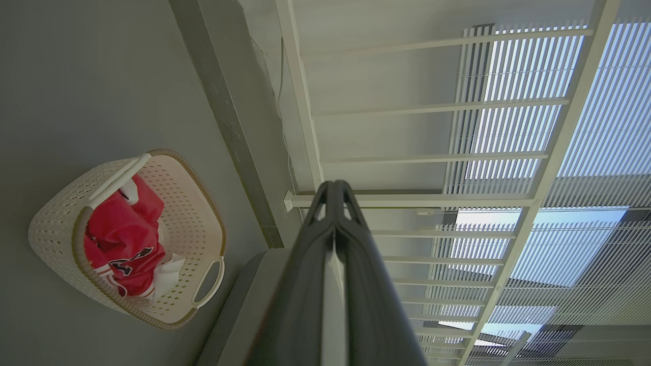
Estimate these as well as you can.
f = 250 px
(1) How much distance separates the camera from the basket? In centimeters, please. Format: JSON
Solution: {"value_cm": 30.3}
(2) Measure the straight-line distance from the spot at (321, 23) to the spot at (255, 275). In centimeters, please. Format: JSON
Solution: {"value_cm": 88.7}
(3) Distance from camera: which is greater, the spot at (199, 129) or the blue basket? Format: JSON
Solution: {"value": null}
(4) Compared with the spot at (455, 240), is the spot at (407, 88) closer to the camera? Format: JSON
Solution: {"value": true}
